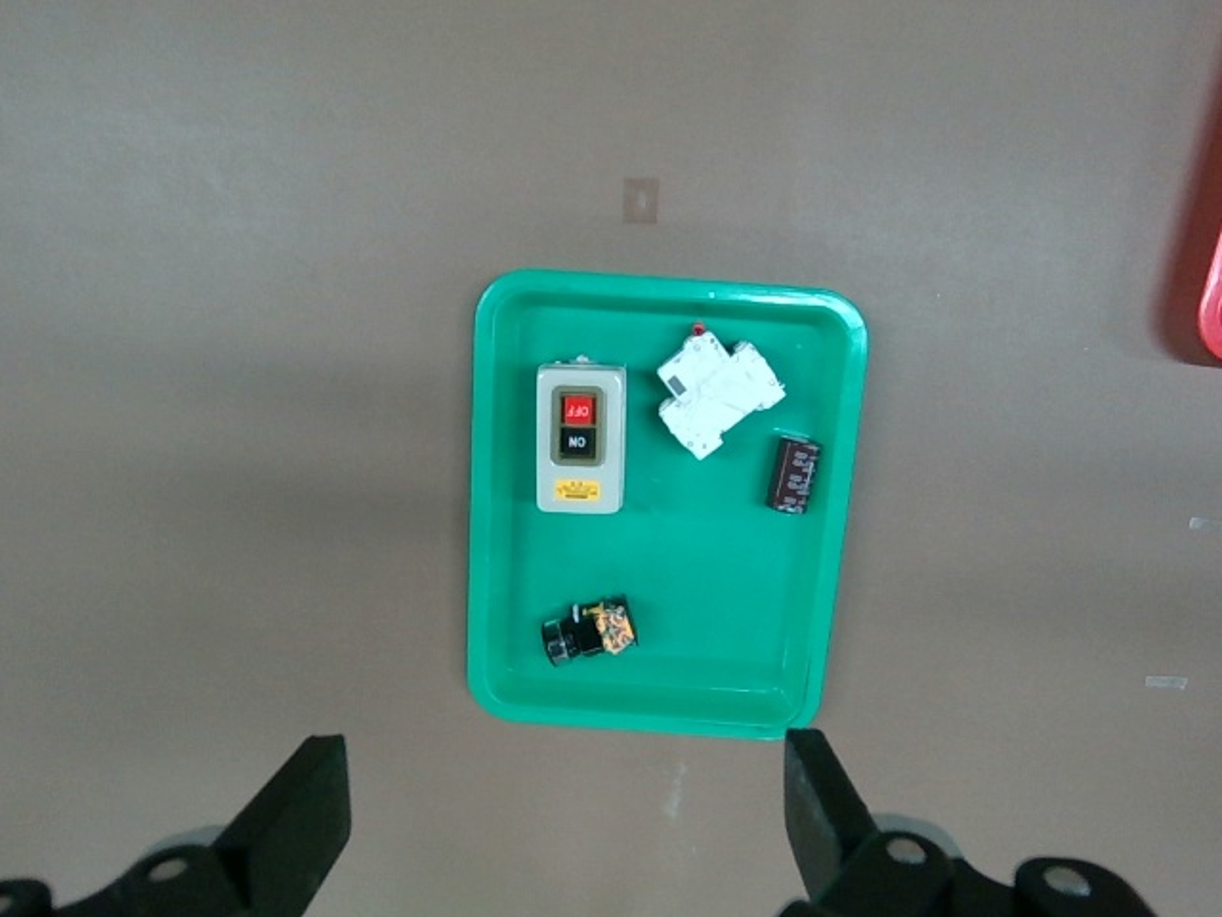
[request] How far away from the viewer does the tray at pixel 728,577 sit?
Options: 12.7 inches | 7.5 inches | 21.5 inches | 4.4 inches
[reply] 21.5 inches
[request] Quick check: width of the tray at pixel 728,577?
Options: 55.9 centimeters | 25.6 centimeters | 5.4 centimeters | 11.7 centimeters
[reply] 25.6 centimeters
